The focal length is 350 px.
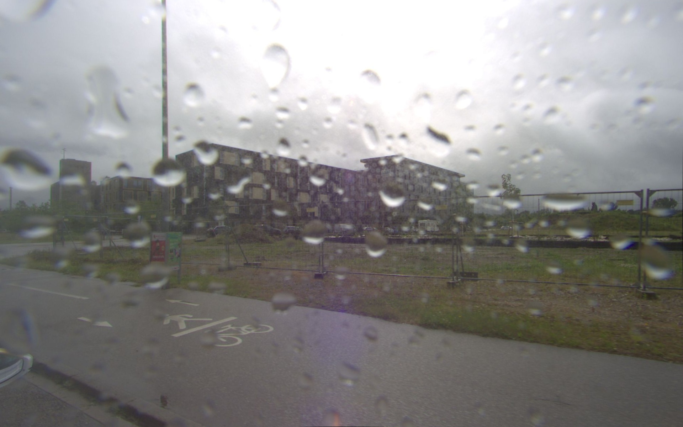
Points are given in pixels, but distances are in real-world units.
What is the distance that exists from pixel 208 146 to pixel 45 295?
63309mm

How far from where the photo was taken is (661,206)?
6.54 meters

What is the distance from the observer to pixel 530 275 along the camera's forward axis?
966cm

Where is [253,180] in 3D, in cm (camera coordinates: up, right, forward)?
(763, -1807, 7104)

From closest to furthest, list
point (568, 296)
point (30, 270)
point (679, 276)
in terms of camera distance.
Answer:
point (568, 296), point (679, 276), point (30, 270)

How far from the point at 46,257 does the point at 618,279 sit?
1955 cm

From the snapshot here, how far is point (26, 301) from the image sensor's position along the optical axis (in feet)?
21.8

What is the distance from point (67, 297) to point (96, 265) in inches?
199

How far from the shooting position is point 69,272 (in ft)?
35.4

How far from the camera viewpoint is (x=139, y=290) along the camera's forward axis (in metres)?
7.54

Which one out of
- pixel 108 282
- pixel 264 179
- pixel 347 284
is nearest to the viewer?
pixel 347 284

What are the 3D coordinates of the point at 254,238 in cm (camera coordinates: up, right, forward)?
(-162, -771, 3094)

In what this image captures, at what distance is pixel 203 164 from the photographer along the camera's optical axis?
6697 cm

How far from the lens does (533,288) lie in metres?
7.76

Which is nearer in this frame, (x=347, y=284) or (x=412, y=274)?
(x=347, y=284)

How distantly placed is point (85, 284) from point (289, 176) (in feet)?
231

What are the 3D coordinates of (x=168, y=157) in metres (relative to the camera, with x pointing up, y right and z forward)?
(1.38, -4.02, 8.08)

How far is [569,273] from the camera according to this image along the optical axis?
33.4ft

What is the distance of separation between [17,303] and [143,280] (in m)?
2.60

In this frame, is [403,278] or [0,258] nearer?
[403,278]

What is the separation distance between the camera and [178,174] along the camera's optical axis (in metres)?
74.2

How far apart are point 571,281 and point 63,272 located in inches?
575

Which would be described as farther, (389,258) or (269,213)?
(269,213)
